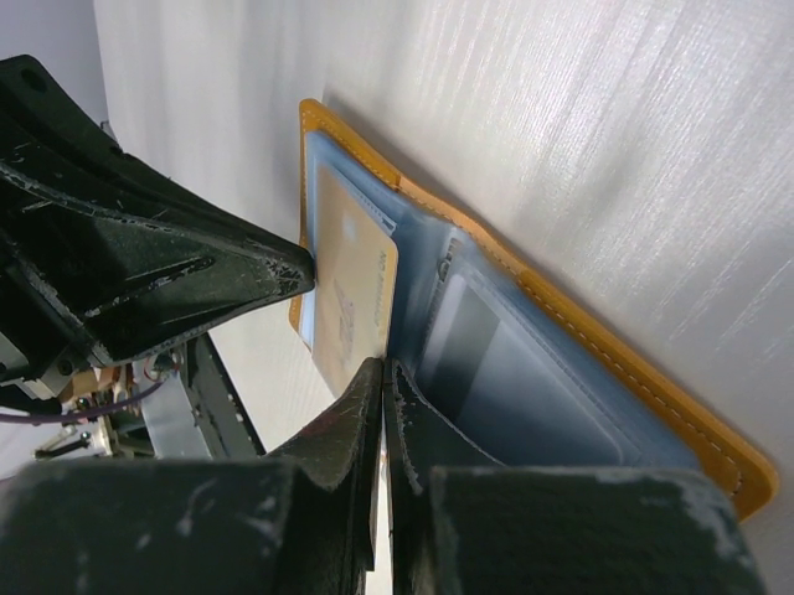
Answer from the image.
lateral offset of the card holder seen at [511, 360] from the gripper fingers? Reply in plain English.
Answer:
1.1 inches to the right.
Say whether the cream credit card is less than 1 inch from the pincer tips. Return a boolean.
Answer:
false
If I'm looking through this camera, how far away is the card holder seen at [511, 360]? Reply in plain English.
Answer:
The card holder seen at [511, 360] sits about 4.1 inches away.
